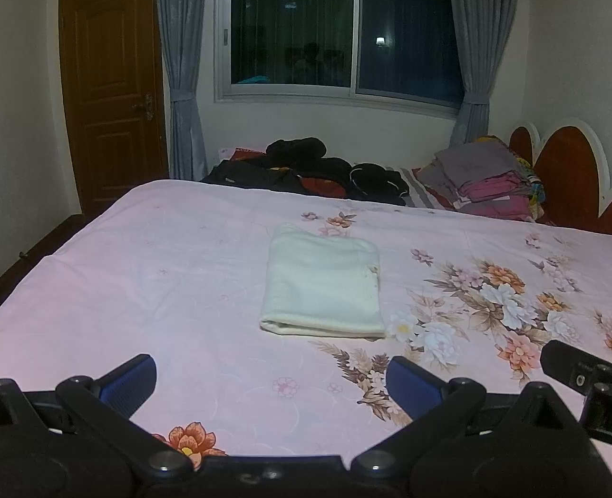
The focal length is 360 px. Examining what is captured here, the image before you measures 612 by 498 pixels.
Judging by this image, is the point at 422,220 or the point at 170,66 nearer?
the point at 422,220

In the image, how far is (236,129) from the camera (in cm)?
223.4

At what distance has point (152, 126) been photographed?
2186 millimetres

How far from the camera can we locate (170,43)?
1792mm

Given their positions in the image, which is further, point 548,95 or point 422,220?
point 548,95

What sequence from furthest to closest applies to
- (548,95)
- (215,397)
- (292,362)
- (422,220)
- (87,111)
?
(87,111) → (548,95) → (422,220) → (292,362) → (215,397)

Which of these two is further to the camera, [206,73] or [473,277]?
[206,73]

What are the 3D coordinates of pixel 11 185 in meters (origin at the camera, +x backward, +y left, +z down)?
(-1.769, 1.986, -0.485)

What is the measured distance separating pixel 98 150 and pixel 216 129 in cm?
95.1

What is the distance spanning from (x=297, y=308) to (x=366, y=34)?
2129 millimetres

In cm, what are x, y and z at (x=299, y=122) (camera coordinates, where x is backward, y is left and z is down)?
(-222.5, 3.3, -83.0)

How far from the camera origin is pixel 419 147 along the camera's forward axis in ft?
7.450

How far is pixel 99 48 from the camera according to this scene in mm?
1889

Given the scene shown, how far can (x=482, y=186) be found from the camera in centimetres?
168.6

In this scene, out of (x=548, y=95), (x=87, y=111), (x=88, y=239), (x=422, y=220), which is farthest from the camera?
(x=87, y=111)

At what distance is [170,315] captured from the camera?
0.503 metres

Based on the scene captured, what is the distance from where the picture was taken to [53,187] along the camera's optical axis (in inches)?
87.76

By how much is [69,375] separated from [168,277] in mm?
256

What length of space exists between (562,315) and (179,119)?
2.203m

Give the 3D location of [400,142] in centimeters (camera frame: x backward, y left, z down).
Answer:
(-226.2, -64.5, -72.3)

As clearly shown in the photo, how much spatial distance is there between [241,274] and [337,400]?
30.0 centimetres

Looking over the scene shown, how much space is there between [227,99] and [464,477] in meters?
2.403

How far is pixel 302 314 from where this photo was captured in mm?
521
